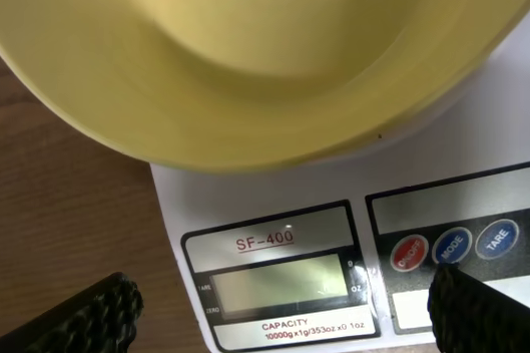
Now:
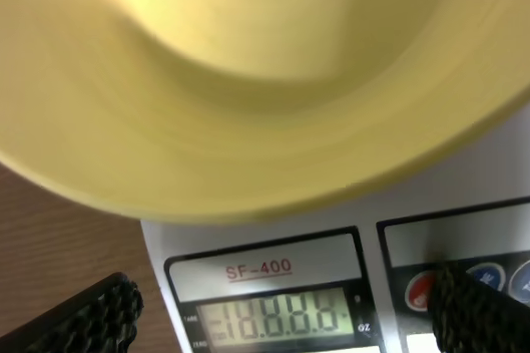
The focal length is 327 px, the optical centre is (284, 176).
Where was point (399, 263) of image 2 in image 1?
[385, 230]
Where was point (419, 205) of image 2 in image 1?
[400, 179]
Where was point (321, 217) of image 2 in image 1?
[318, 192]
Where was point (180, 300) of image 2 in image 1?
[195, 271]
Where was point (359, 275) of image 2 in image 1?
[351, 242]
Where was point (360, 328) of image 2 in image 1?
[353, 289]
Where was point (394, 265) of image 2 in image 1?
[380, 232]
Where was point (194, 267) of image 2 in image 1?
[208, 240]
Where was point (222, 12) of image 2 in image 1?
[235, 20]
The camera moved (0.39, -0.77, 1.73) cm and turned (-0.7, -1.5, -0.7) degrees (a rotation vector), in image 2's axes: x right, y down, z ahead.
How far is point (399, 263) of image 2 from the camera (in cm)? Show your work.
Match in image 1: (385, 230)
Lens distortion: small
With the camera's turn undone = (385, 230) rotated by (0.7, 1.5, 0.7) degrees = (394, 228)
Parallax in y = 228 - 263 = -35 px
Pixels from centre = 228 - 176 = 52 px
Depth = (focal length · move down - pixels from centre · move ahead) / parallax = (327 · (-0.77) - 52 · 1.73) / (-35) = (-251.79 - 89.96) / (-35) = -341.75 / (-35) = 9.8 cm
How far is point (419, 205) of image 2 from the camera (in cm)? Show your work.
Match in image 1: (400, 179)
Lens distortion: small
With the camera's turn undone = (400, 179) rotated by (0.7, 1.5, 0.7) degrees = (410, 176)
Parallax in y = 176 - 205 = -29 px
Pixels from centre = 176 - 176 = 0 px
Depth = (focal length · move down - pixels from centre · move ahead) / parallax = (327 · (-0.77) - 0 · 1.73) / (-29) = (-251.79 - 0) / (-29) = -251.79 / (-29) = 8.7 cm
